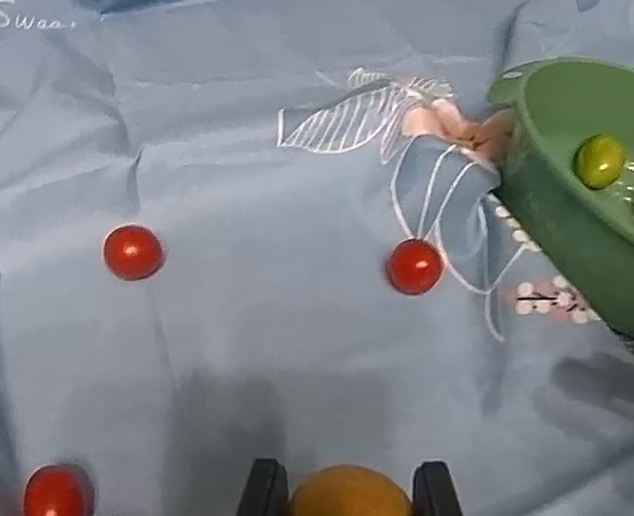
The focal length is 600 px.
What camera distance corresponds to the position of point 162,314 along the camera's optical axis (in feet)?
0.925

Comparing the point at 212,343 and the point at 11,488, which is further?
the point at 212,343

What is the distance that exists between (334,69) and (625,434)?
33.6 centimetres

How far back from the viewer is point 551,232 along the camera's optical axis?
28.6 centimetres

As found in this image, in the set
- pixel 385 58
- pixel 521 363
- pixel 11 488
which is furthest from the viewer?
pixel 385 58

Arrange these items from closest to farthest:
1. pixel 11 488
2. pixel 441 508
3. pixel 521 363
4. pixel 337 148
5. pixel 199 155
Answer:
pixel 441 508 → pixel 11 488 → pixel 521 363 → pixel 199 155 → pixel 337 148

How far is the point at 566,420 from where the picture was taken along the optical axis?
0.242 m

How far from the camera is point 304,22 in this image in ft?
1.664

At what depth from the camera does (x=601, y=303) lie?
0.280 m

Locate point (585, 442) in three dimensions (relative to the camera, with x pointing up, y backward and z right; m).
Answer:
(-0.078, -0.232, 0.116)

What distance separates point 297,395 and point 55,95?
0.815ft

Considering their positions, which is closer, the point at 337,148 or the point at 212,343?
the point at 212,343

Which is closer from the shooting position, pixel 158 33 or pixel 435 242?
pixel 435 242

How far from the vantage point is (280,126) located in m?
0.345

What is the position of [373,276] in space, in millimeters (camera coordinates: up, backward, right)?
(-9, -310, 29)

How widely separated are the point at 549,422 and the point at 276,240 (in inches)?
6.57

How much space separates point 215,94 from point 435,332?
0.229m

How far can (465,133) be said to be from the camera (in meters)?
0.396

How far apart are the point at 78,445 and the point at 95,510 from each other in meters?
0.031

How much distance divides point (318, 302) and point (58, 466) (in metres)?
0.147

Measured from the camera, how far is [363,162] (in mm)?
359

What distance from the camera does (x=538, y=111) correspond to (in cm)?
36.0

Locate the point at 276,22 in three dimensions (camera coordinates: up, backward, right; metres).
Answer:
(0.211, -0.506, -0.038)
